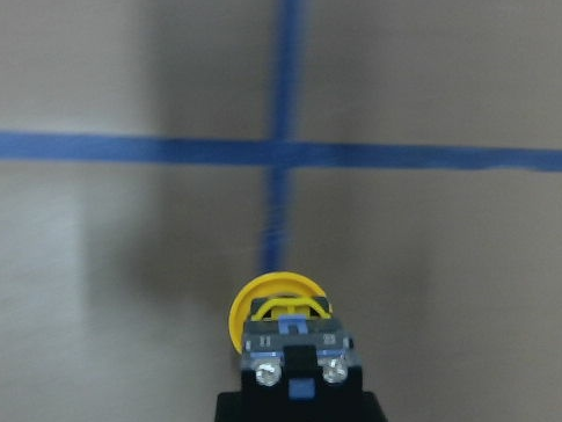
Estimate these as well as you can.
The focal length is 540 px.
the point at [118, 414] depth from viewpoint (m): 0.21
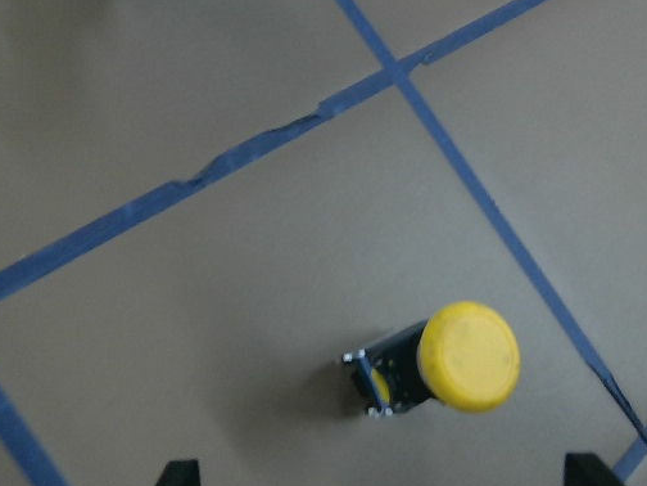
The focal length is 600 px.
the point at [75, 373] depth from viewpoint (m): 0.23
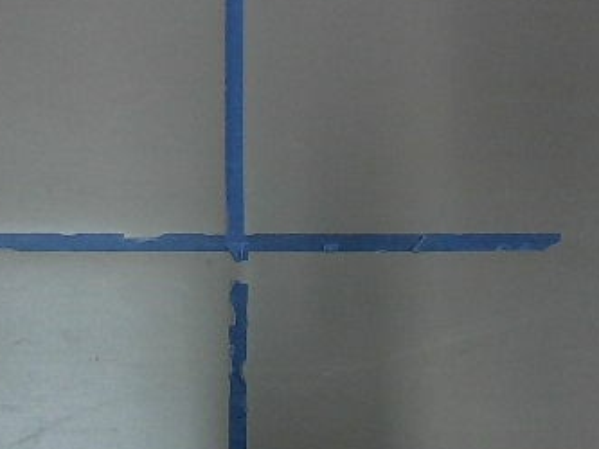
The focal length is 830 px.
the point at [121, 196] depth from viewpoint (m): 0.46
